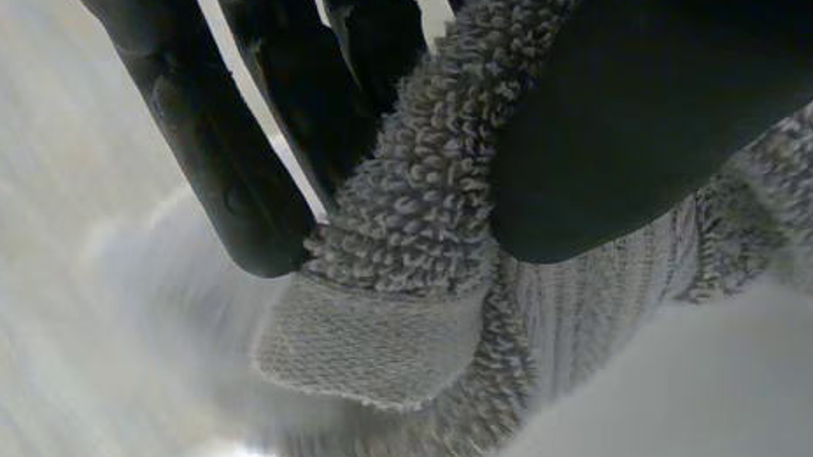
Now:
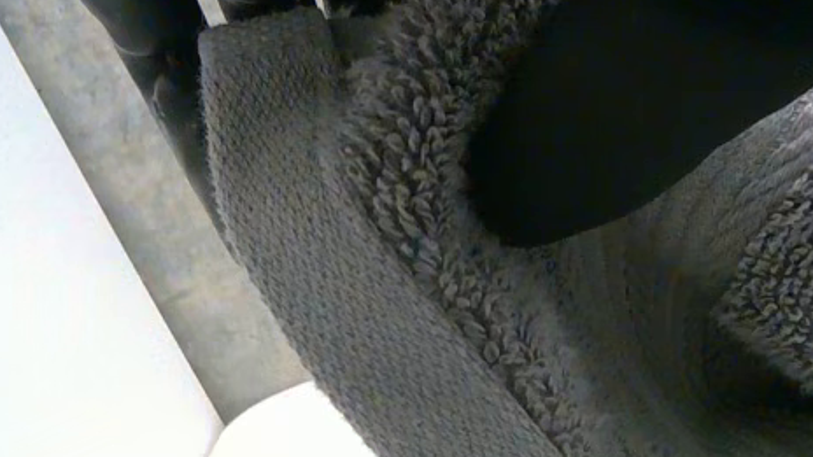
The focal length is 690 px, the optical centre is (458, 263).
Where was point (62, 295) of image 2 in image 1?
out of view
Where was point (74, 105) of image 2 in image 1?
out of view
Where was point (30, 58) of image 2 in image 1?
out of view
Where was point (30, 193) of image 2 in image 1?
out of view
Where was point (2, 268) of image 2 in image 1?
out of view
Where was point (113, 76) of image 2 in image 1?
out of view
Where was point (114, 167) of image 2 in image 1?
out of view
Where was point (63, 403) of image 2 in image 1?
out of view
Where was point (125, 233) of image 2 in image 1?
out of view
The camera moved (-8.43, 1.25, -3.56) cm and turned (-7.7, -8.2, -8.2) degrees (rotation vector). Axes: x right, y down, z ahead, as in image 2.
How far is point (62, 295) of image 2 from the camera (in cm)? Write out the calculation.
Match in image 1: out of view, so can't triangulate
Estimated depth ~ 54.7 cm
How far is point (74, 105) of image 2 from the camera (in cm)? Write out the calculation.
Match in image 1: out of view, so can't triangulate
Estimated depth ~ 64.4 cm
